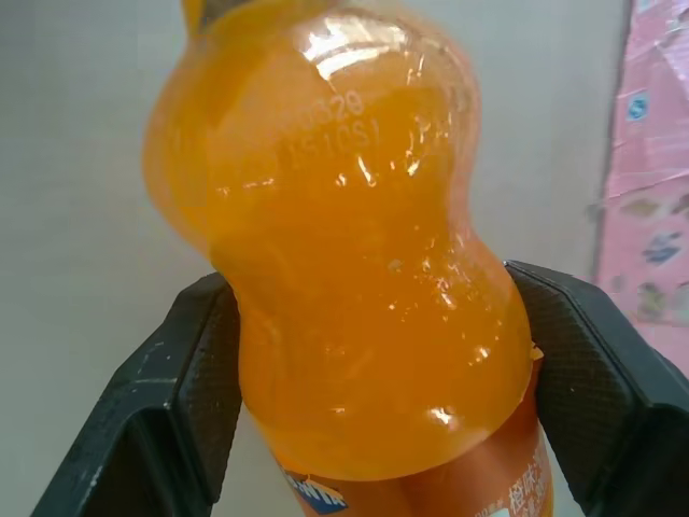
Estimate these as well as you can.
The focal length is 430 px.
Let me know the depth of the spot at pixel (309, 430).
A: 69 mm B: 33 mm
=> A
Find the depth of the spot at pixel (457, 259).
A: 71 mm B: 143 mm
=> A
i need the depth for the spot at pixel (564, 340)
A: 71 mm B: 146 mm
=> A
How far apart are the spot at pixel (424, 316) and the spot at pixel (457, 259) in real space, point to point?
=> 12 mm.
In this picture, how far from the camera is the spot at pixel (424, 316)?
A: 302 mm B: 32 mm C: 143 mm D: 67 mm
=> D
